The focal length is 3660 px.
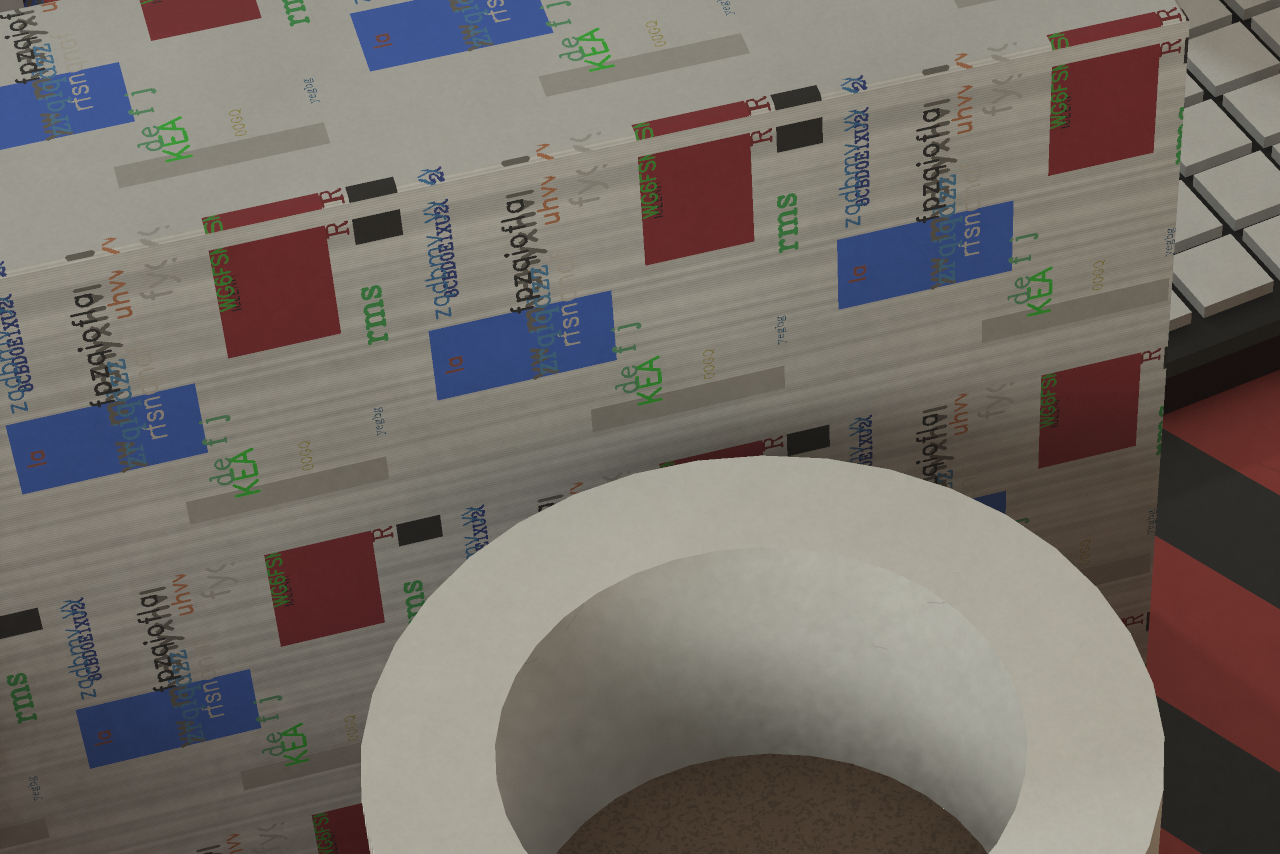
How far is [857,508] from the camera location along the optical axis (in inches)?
21.83

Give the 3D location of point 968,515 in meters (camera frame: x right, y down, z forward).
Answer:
(0.050, 0.013, 0.552)

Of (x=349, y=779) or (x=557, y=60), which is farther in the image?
(x=349, y=779)

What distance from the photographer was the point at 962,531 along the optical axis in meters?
0.550

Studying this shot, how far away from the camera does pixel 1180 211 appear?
746 mm

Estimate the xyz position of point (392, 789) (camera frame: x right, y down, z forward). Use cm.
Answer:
(-3.5, 5.1, 52.0)

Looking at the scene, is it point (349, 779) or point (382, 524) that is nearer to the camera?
point (382, 524)

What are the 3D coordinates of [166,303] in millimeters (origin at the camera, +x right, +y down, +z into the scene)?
(-69, -18, 534)

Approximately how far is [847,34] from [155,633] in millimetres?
145

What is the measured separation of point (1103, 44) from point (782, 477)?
8.1 centimetres

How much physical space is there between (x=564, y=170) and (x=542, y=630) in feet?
0.222

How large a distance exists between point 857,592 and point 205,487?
0.331ft

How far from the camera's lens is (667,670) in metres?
0.565

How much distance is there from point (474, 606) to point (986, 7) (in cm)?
11.9

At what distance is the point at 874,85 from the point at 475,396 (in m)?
0.078

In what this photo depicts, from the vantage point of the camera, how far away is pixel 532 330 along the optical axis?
557mm

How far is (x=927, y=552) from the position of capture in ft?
1.796

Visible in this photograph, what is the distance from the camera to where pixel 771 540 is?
0.551 m

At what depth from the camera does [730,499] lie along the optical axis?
55.7 cm

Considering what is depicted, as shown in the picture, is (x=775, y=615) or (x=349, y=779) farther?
(x=349, y=779)

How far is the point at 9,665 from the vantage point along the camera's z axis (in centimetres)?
57.6
